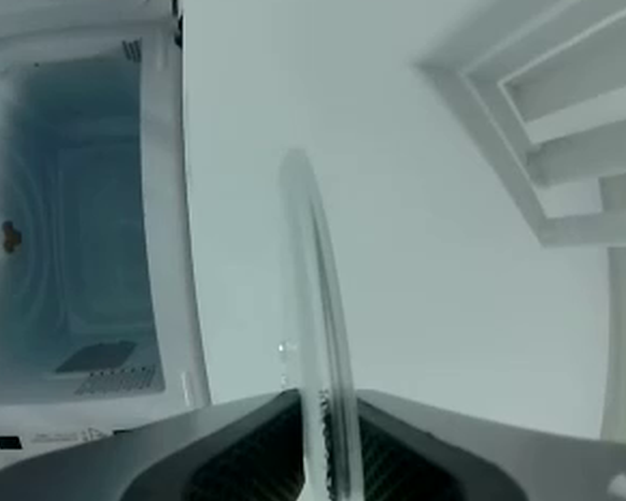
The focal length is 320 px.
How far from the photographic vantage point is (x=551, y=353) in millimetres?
927

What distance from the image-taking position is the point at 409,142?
0.738 meters

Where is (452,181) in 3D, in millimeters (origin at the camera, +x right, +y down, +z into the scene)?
(357, -175, 781)

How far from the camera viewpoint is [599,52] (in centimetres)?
62.2

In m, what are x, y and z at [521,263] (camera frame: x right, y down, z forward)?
(0.619, 0.042, 0.870)

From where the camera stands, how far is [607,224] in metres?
0.698

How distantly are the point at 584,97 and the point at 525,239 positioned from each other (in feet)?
1.500

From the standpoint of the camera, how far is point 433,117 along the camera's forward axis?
2.522 feet

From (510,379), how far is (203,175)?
986 millimetres

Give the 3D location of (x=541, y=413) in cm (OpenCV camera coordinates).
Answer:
(76.6, 56.2, 90.6)

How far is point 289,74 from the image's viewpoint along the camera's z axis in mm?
636

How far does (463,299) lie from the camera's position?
782 millimetres

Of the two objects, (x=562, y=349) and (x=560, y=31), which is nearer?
(x=560, y=31)

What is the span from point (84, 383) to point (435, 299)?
27.88 inches

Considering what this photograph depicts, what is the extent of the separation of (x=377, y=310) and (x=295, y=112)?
1.492 feet

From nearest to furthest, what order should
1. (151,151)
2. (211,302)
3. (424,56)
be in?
1. (151,151)
2. (211,302)
3. (424,56)

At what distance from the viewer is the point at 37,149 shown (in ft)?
1.133

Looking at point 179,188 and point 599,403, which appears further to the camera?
point 599,403

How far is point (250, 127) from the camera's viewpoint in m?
0.606

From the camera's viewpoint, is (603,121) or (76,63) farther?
(603,121)

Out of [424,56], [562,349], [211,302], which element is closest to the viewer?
[211,302]

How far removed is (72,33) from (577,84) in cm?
113.1

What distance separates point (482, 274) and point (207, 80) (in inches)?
31.67
